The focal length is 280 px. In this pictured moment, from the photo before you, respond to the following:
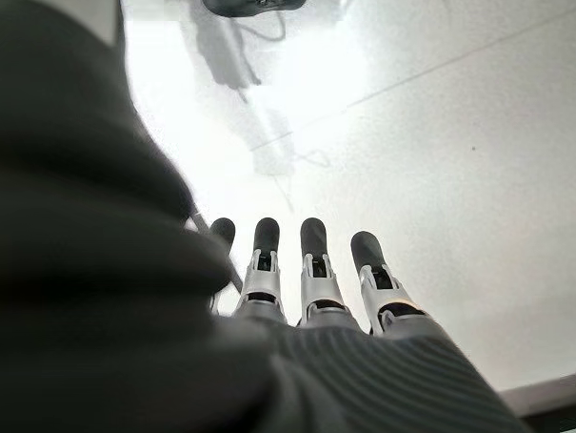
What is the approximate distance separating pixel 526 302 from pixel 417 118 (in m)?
0.582

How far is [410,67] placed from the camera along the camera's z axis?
1.815ft

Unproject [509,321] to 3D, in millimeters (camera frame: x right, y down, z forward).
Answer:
(598, 286, 813)

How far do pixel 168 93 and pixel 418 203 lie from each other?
23.50 inches

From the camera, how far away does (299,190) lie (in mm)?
666

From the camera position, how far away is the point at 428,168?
635mm

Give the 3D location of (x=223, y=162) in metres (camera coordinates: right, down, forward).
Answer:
(-0.150, -0.125, 0.645)

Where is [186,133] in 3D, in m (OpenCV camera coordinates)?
(-0.227, -0.186, 0.618)

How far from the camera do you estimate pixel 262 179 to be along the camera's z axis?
2.159ft

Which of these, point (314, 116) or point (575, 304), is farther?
point (575, 304)

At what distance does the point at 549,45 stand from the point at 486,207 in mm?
314

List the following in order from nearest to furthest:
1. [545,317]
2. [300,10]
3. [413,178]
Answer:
[300,10] < [413,178] < [545,317]

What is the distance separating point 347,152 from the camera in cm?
62.6

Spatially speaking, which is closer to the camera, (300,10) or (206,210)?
(300,10)

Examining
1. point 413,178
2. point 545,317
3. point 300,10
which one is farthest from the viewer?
point 545,317

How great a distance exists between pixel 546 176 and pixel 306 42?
0.567m

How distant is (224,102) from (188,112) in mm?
83

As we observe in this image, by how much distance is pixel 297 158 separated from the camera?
2.083 feet

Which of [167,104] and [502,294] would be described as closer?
[167,104]

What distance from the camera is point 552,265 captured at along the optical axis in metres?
0.729

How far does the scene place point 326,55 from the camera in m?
0.549

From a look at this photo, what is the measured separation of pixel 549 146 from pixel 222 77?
668 millimetres

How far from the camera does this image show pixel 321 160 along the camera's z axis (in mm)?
635
